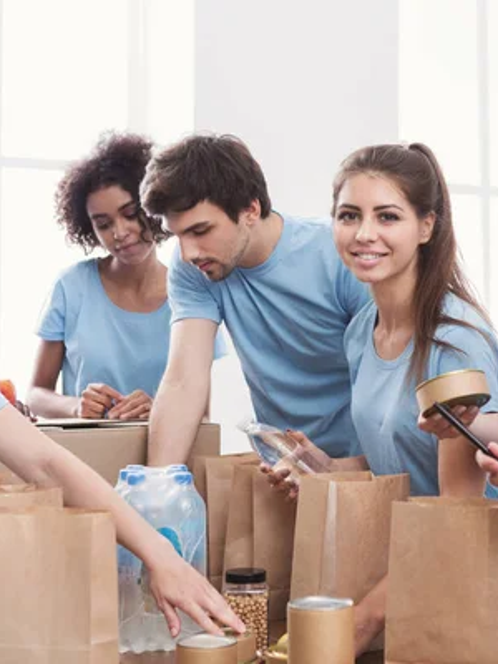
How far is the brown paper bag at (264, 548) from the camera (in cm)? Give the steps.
Edges: (240, 463), (283, 620)
True span ≈ 24.5 cm
Apparent span = √((283 - 240)² + (620 - 463)²) = 163 px
Focal length ≈ 1100 px
Distance from the camera = focal length · true span / apparent span = 1100 · 24.5 / 163 = 165.3 cm
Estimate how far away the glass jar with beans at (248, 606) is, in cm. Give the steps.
Edges: (259, 568), (259, 651)
True span ≈ 10.8 cm
Apparent span = 651 - 568 = 83 px
Distance from the camera = focal length · true span / apparent span = 1100 · 10.8 / 83 = 143.1 cm
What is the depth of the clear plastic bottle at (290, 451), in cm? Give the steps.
Edges: (242, 424), (327, 472)
True span ≈ 16.1 cm
Apparent span = √((327 - 242)² + (472 - 424)²) = 98 px
Distance from the camera = focal length · true span / apparent span = 1100 · 16.1 / 98 = 180.7 cm
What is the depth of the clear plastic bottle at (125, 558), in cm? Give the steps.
Edges: (130, 465), (125, 653)
True span ≈ 26.0 cm
Apparent span = √((130 - 125)² + (653 - 465)²) = 188 px
Distance from the camera = focal length · true span / apparent span = 1100 · 26.0 / 188 = 152.1 cm
